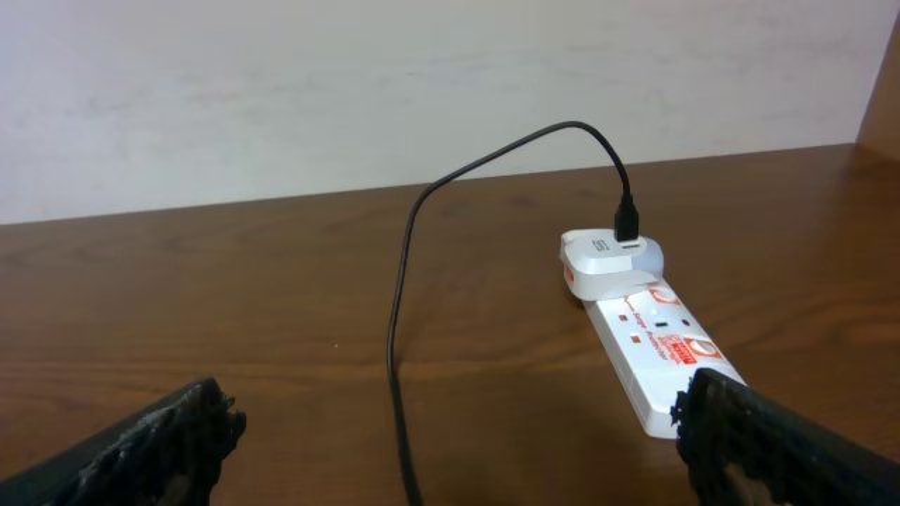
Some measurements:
Query: Estimate how much forward motion is left before the fingertips come level with the white elongated power-strip socket at pixel (661, 346). (Unit: cm) Round it. Leave out the unit.
Result: 17
Query: Is the white elongated power-strip socket at pixel (661, 346) left or right of the robot hand?
Result: right
